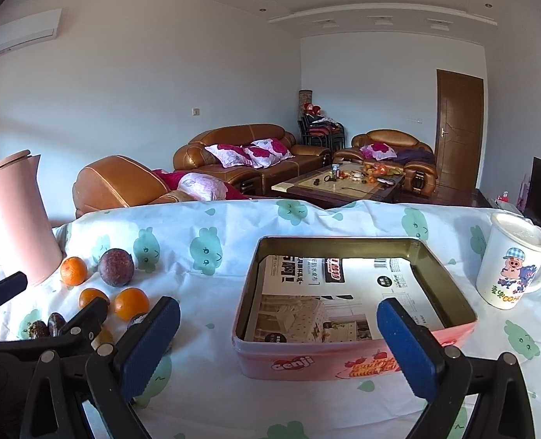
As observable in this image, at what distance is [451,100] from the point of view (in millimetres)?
2811

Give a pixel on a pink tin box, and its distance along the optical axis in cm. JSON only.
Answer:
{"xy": [353, 305], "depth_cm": 22.4}

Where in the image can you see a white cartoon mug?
(512,260)

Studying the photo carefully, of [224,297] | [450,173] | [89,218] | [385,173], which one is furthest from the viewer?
[450,173]

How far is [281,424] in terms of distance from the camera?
4.64 inches

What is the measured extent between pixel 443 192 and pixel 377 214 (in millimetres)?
3884

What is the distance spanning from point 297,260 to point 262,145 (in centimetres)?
283.6

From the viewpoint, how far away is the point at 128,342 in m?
0.06

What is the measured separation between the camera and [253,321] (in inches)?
8.30

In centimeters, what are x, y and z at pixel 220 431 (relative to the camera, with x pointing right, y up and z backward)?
(-3.6, -14.3, -11.1)

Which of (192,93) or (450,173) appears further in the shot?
(450,173)

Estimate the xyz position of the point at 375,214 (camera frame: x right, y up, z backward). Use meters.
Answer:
(0.143, 0.008, -0.306)

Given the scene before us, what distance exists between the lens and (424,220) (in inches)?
11.34

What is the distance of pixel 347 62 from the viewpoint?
11.654 ft

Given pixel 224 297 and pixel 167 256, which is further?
pixel 167 256

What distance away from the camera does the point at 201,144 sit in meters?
2.51

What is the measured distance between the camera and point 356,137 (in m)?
3.69

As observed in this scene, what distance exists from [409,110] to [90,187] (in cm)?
441.3

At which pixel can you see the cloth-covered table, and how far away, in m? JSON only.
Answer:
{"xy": [314, 422], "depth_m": 0.118}

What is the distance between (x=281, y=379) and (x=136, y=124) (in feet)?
8.51
